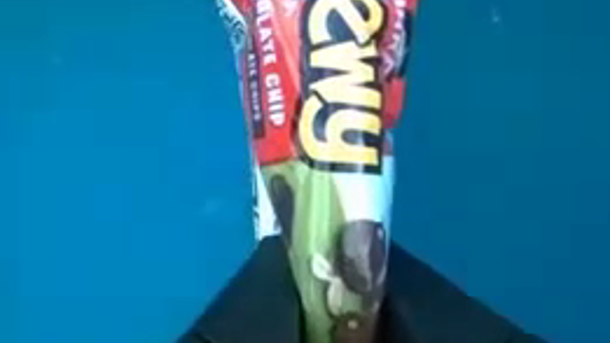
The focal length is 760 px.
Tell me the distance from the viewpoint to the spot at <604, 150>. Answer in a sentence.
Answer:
The camera is 17.4 centimetres from the spot at <604, 150>.
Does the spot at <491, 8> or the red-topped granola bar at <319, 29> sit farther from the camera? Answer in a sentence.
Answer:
The farther one is the spot at <491, 8>.
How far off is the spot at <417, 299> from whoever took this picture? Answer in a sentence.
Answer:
I'd estimate 8.4 centimetres.
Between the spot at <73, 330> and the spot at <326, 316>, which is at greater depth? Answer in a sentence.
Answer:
The spot at <73, 330> is the farther one.
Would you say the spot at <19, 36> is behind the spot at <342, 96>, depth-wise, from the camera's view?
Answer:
yes
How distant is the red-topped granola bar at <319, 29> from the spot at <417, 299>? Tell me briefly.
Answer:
~3.3 centimetres
